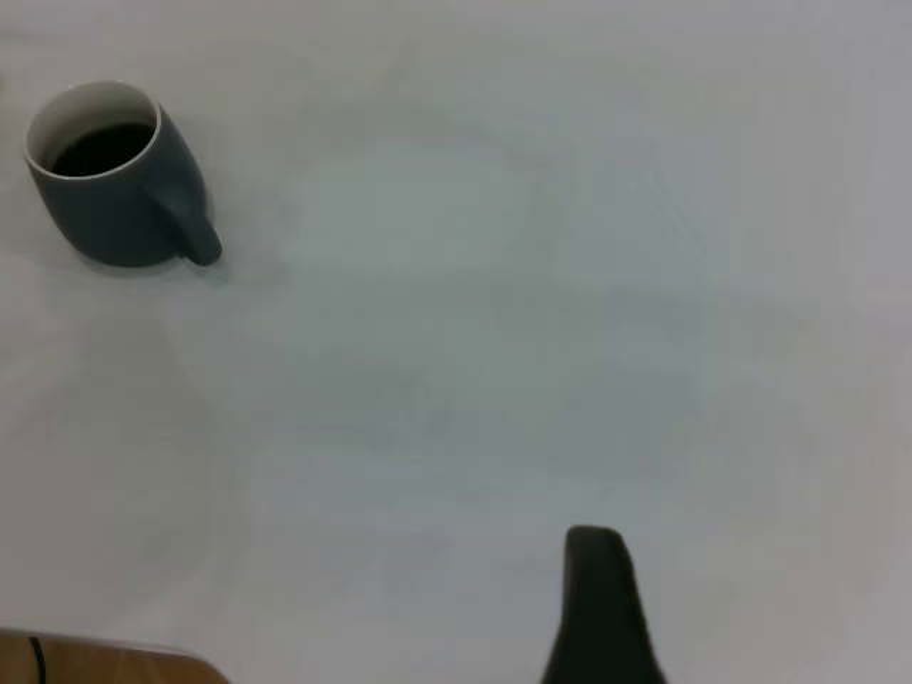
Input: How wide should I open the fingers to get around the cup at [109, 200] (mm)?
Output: My estimate is 97 millimeters.
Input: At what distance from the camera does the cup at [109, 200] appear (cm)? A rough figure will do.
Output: Maybe 53 centimeters.
